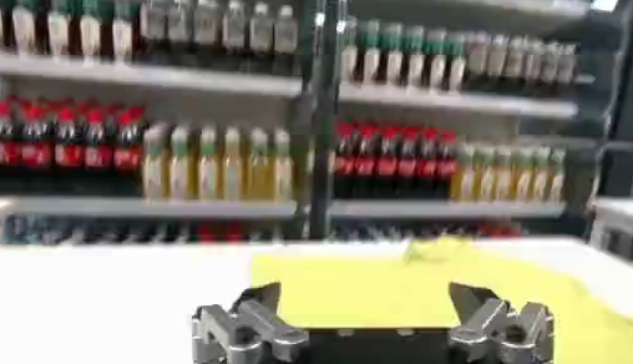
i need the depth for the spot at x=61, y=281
Approximately 0.54 m.
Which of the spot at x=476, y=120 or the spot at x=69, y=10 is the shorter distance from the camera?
That's the spot at x=69, y=10.
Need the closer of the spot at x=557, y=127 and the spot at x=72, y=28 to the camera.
The spot at x=72, y=28 is in front.
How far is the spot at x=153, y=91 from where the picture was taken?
The camera is 1.36 m from the spot at x=153, y=91.
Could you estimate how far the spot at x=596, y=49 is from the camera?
Maybe 1.36 m.
